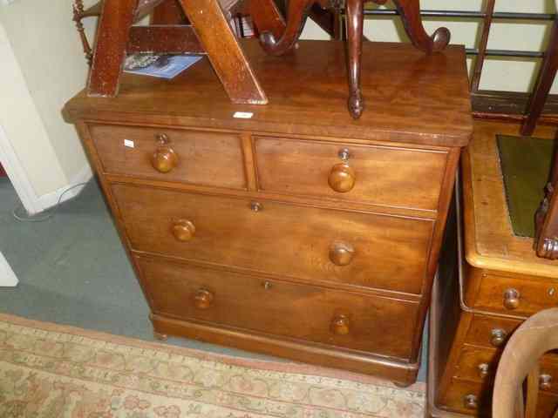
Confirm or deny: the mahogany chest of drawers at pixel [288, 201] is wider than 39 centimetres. yes
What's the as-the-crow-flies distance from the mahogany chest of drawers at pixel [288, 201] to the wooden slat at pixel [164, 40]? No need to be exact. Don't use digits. fifty-four centimetres
